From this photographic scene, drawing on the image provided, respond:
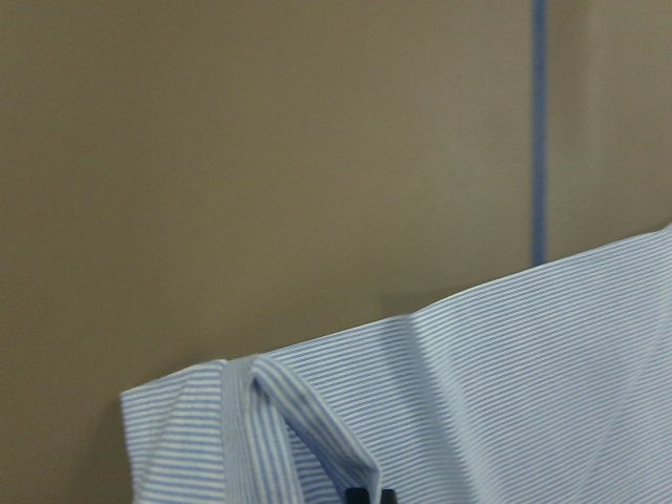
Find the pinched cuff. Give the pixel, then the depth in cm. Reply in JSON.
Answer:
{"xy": [264, 421], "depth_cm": 21.2}

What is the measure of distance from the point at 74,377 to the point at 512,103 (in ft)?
0.973

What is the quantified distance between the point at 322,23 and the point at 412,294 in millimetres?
169

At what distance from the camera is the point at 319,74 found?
0.285 m

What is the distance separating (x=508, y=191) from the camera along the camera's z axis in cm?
30.3

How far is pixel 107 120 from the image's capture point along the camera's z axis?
0.246m

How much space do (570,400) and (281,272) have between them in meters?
0.178

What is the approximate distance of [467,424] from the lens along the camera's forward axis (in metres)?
0.254

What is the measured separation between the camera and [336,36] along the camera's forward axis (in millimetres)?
293

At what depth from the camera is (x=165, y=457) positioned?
21.3 cm

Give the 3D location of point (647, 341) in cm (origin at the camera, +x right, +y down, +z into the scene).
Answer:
(19.2, 5.4, 30.2)

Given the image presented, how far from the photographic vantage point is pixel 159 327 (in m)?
0.232

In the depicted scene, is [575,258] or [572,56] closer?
[575,258]

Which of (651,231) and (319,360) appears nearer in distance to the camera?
(319,360)

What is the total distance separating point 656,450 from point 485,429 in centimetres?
11.9

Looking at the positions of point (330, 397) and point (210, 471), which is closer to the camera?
point (210, 471)

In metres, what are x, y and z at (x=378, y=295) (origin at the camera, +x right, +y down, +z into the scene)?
(0.023, 0.022, 0.265)

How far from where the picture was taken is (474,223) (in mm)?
292
